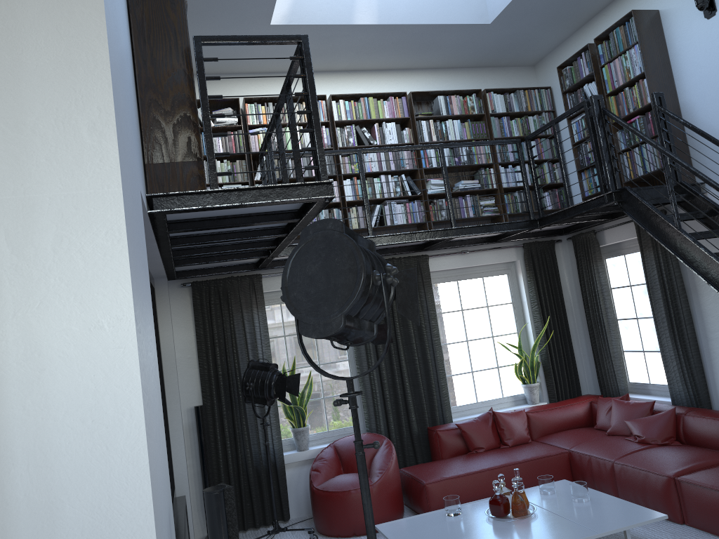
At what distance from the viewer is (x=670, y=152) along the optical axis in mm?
4560

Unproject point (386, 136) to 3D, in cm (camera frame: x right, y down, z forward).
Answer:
(29, -115, 661)

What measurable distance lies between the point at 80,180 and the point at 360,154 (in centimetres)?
430

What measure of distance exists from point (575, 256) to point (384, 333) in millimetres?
5382

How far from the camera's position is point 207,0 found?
5087 millimetres

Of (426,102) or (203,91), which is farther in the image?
(426,102)

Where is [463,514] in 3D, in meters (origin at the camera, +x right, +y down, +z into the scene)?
(0.78, 2.02, 4.65)

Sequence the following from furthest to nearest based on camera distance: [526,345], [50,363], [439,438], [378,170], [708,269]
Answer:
[526,345] > [378,170] > [439,438] > [708,269] > [50,363]

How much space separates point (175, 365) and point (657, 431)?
4289mm

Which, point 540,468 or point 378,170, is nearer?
point 540,468

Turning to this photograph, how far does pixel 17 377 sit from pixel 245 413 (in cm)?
465

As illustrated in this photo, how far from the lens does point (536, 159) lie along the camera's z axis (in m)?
7.02

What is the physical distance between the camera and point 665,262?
18.7 ft

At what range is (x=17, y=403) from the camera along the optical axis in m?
1.48

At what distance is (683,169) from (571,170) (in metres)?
1.73

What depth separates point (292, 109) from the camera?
398 cm

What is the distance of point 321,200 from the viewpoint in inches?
131

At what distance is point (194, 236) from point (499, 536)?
2850 millimetres

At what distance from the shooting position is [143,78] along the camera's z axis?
3.21 metres

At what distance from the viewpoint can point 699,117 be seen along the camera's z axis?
5307mm

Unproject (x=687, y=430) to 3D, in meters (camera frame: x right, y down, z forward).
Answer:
(2.78, 1.57, 5.26)

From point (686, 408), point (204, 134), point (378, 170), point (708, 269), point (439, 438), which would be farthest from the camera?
point (378, 170)

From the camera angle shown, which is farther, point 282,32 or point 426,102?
point 426,102
